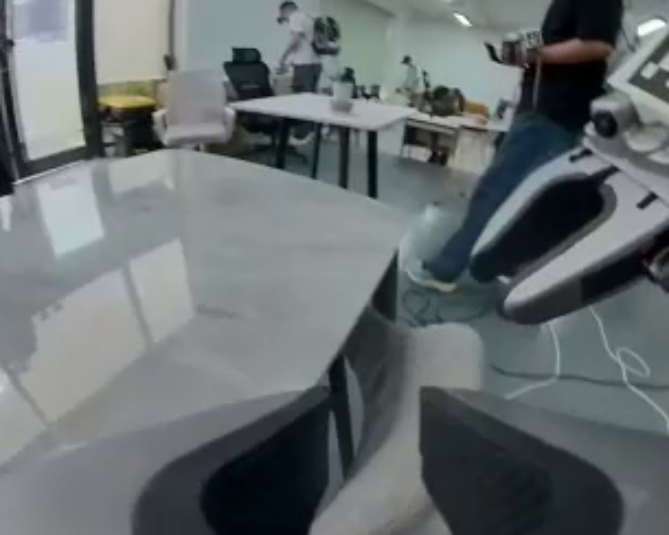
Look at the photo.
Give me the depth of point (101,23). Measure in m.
I'd say 2.37m.
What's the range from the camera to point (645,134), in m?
Approximately 0.12m.
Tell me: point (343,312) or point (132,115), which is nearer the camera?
Looks like point (343,312).
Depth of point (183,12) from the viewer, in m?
Its depth is about 2.79m.
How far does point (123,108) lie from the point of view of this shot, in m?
Somewhere near 2.71m.
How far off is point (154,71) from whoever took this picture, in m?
It's roughly 3.09m from the lens.
